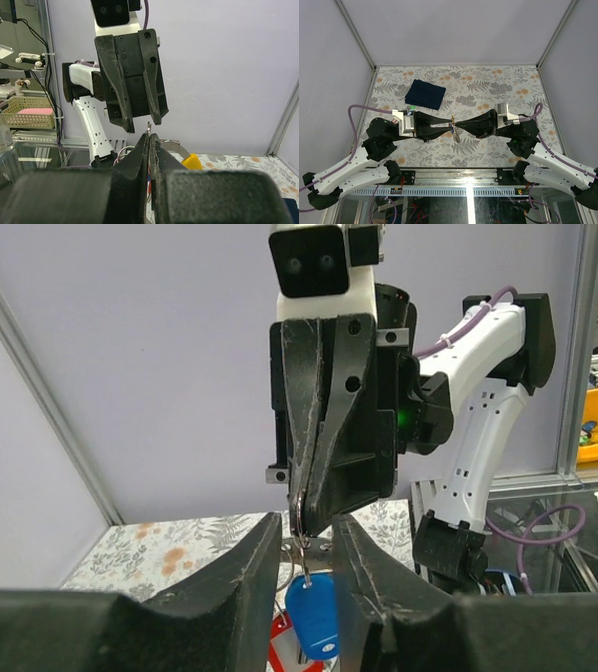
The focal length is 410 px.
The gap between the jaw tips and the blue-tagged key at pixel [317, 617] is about 1.4in.
